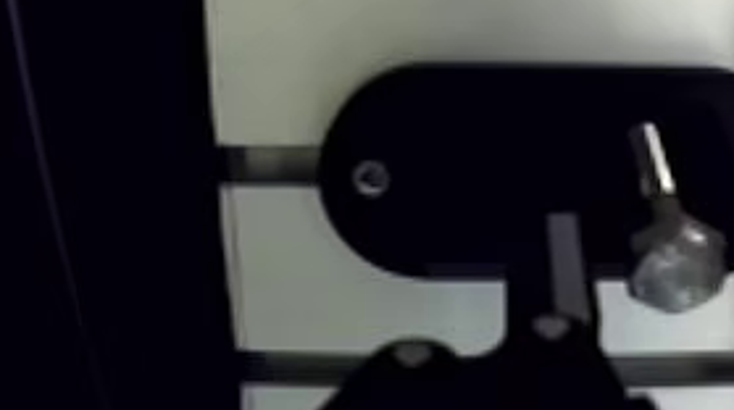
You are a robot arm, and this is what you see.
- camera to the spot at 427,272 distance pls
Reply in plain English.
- The camera sees the spot at 427,272 at a depth of 210 mm.
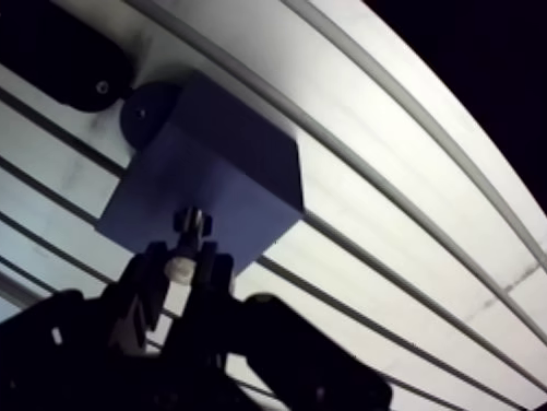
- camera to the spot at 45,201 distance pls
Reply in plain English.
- The camera sees the spot at 45,201 at a depth of 270 mm.
